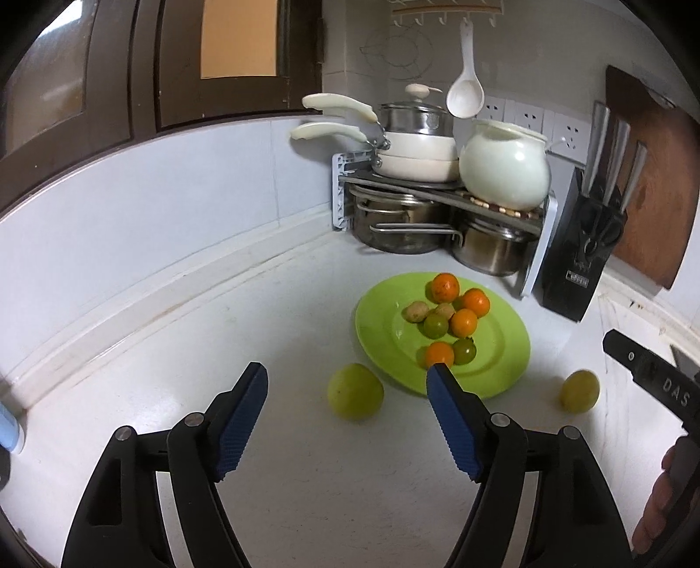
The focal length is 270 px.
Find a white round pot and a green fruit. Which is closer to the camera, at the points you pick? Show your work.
White round pot: at (505, 168), depth ≈ 28.9 cm
Green fruit: at (355, 391), depth ≈ 20.7 cm
Comparison: 20.7 < 28.9
Closer to the camera: green fruit
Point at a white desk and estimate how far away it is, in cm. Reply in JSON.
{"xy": [184, 350], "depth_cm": 28.6}
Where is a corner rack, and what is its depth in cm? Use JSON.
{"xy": [490, 209], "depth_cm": 33.7}
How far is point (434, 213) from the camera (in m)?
0.434
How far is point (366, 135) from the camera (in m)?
0.427
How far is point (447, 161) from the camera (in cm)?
39.2
